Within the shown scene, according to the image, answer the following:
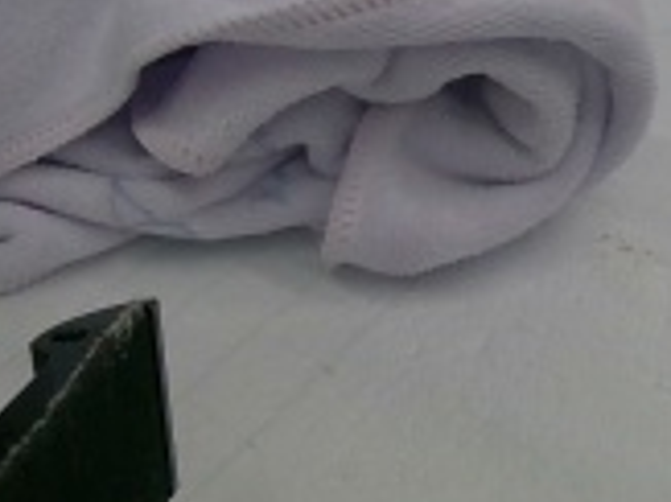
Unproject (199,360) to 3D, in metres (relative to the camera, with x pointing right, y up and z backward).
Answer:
(-0.029, -0.024, -0.198)

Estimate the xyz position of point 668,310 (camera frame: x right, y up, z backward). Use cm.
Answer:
(7.5, -1.3, -19.5)

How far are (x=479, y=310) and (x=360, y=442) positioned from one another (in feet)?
0.145

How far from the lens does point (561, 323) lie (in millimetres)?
195

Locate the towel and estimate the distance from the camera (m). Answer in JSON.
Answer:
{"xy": [220, 51], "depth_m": 0.190}

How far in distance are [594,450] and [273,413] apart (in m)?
0.065

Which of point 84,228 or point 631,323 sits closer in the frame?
point 631,323

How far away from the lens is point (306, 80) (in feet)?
0.607

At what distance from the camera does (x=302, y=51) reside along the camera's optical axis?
0.603 feet

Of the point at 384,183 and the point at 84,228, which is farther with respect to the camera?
the point at 84,228

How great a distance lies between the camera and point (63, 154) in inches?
8.39

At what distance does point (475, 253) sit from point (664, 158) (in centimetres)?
6.9

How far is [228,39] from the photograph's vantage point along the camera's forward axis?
0.576 ft

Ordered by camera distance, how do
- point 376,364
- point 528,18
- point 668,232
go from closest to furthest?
point 528,18
point 376,364
point 668,232

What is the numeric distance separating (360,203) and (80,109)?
0.064 metres

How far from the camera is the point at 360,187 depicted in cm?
19.8

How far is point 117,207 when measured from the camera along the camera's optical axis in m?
0.213

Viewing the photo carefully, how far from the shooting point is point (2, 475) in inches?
2.67
